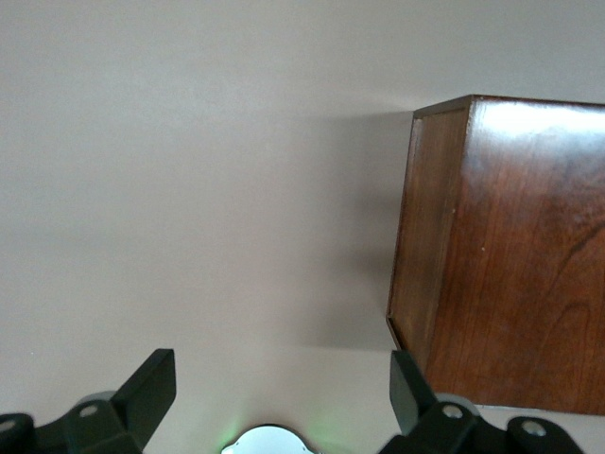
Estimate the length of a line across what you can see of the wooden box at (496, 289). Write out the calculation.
Actual span ~ 34.1 cm
Opposite edges: (496, 97), (496, 404)
Apparent span = 404 - 97 = 307 px
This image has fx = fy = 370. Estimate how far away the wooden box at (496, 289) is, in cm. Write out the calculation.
Distance from the camera = focal length * actual span / apparent span = 370 * 34.1 / 307 = 41.1 cm
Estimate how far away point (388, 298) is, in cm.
62.4
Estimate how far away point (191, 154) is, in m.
0.575
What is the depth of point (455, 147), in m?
0.383
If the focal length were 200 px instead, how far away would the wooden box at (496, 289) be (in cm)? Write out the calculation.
Distance from the camera = focal length * actual span / apparent span = 200 * 34.1 / 307 = 22.2 cm
